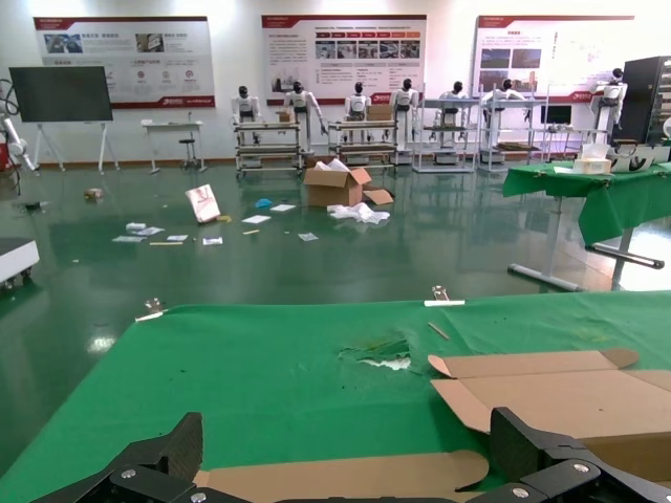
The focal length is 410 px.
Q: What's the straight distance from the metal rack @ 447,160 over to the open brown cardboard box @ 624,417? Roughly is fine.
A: A string stretched from the metal rack @ 447,160 to the open brown cardboard box @ 624,417 would measure 288 in.
